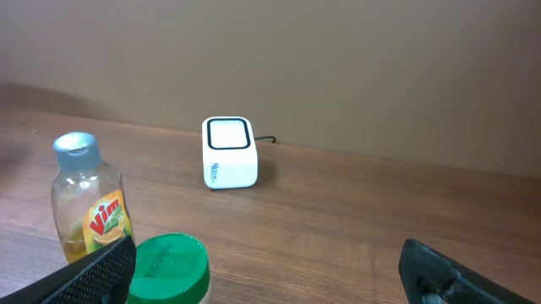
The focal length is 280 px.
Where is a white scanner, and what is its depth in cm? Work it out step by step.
Pixel: (230, 152)
Edge pixels: (202, 153), (256, 151)
Apparent size = √((256 - 202)² + (153 - 151)²) = 54 px
Physical size ≈ 8.8 cm
Depth = focal length × physical size / apparent size = 280 × 8.8 / 54 = 45.6 cm
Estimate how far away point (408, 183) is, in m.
0.51
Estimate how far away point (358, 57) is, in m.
0.54
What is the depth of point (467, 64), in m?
0.50
